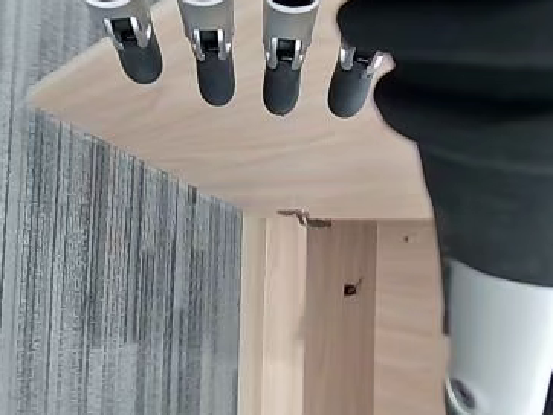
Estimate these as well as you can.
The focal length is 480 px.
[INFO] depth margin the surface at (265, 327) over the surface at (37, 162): 21.0 centimetres
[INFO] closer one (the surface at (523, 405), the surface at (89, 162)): the surface at (523, 405)
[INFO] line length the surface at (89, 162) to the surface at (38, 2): 20.8 centimetres
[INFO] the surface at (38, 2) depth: 59.7 centimetres
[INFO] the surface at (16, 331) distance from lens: 57.5 centimetres
